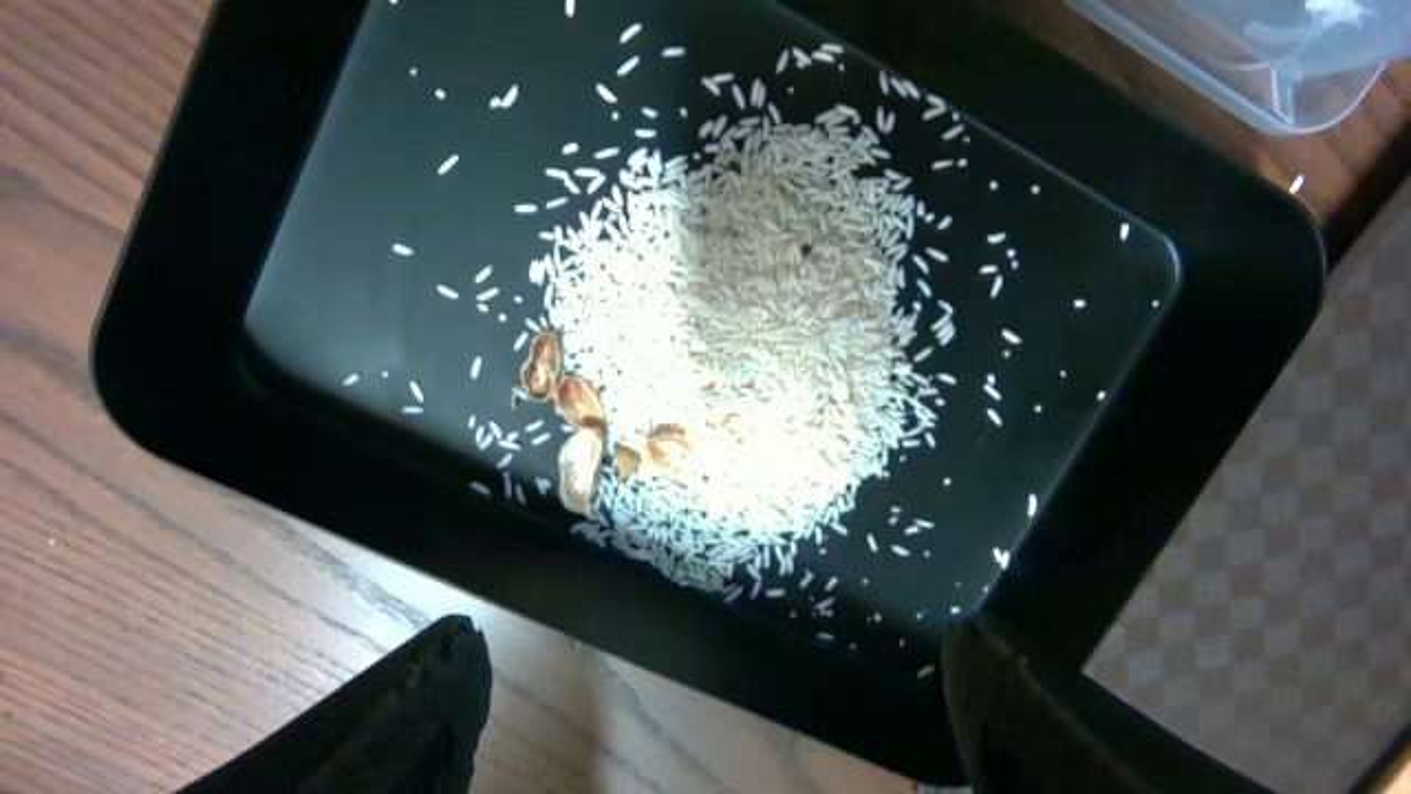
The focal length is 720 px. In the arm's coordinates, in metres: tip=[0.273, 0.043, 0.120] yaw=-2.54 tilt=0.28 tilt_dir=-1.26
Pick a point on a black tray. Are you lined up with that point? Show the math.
Black tray: at (228, 353)
Spot straight below the gripper: (675, 431)
Gap right in the picture ≈ -0.129 m
Gap up in the picture ≈ 0.024 m
Picture right, in the arm's axes = (cos(yaw), sin(yaw)) = (cos(-2.54), sin(-2.54)) = (-0.824, -0.566)
Picture up, in the arm's axes = (-sin(yaw), cos(yaw)) = (0.566, -0.824)
Move = gap right × picture right + gap up × picture up = -0.129 × (-0.824, -0.566) + 0.024 × (0.566, -0.824) = (0.120, 0.053) m
Target = tip + move = (0.273, 0.043) + (0.120, 0.053) = (0.393, 0.096) m
Distance to move = √(0.120² + 0.053²) = 0.131 m
Lined up (within 0.02 m)? 0.131 ≥ 0.02, so no
